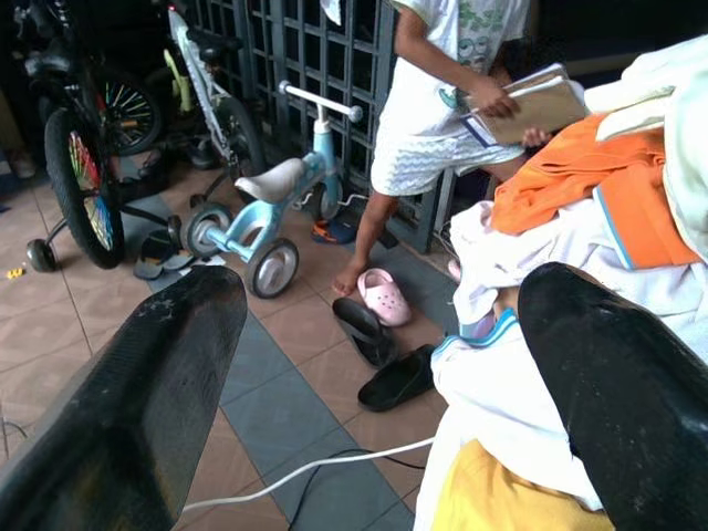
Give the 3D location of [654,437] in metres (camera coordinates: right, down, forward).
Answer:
(0.041, 0.024, 0.061)

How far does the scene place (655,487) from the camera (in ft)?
0.203

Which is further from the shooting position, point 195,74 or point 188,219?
point 195,74

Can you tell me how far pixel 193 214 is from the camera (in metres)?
1.157

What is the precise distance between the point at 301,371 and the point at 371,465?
0.253 meters

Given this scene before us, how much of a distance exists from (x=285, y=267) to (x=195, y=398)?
41.28 inches

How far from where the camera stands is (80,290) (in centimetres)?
112.7

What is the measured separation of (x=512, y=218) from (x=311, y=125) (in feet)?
3.855

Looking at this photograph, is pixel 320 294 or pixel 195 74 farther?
pixel 195 74

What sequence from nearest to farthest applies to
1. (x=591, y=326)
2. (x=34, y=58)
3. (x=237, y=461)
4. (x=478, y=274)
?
(x=591, y=326)
(x=478, y=274)
(x=237, y=461)
(x=34, y=58)

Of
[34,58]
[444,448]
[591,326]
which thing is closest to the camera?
[591,326]

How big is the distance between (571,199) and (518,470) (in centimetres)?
17.9

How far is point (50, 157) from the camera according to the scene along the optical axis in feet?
3.232

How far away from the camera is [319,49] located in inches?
49.86

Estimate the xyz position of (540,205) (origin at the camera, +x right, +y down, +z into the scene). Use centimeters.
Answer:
(13.1, -4.5, 31.9)

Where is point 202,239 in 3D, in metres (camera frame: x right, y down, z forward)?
(-0.417, -0.073, 1.178)

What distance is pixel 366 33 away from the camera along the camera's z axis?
113.8 centimetres

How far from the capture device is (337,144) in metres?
1.287

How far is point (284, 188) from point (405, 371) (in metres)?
0.539

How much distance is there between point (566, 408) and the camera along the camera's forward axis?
0.281ft

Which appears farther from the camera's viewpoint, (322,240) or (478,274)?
(322,240)

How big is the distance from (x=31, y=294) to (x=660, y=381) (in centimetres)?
136.6

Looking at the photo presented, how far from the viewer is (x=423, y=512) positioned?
0.998 feet
